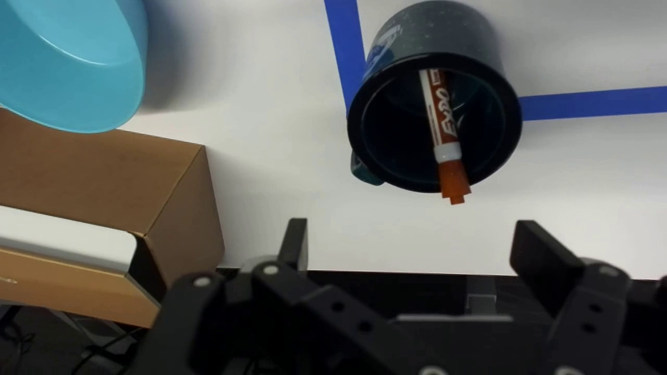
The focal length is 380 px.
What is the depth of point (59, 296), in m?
0.400
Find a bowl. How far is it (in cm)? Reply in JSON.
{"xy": [72, 67], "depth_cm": 33.9}
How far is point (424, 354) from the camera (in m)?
0.073
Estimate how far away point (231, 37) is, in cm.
31.2
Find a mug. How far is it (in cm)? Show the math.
Location: (443, 33)
Endpoints: (362, 80), (522, 120)
Apparent size = sqrt((522 - 362)^2 + (120 - 80)^2) = 165 px
Actual size ≈ 9.4 cm
Depth = focal length * actual size / apparent size = 380 * 9.4 / 165 = 21.6 cm
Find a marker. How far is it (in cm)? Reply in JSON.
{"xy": [441, 112], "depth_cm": 24.9}
